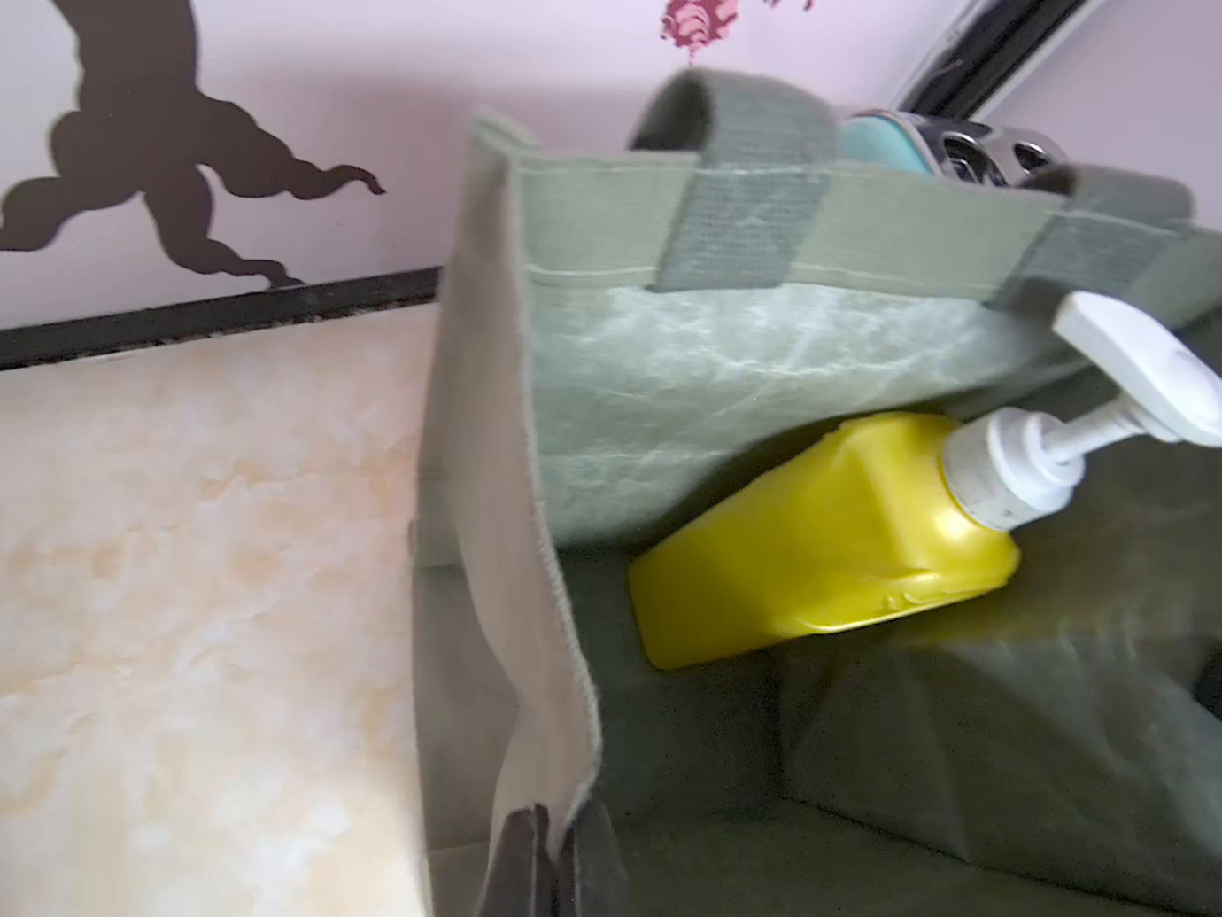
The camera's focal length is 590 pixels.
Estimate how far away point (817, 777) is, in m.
0.334
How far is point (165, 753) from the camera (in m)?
0.299
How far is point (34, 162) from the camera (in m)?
0.293
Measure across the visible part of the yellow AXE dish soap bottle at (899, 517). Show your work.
Actual span ~ 25.8 cm
Edge pixels: (650, 659), (1191, 352)
Span in the image = sqrt((1191 - 650)**2 + (659 - 352)**2) = 622 px
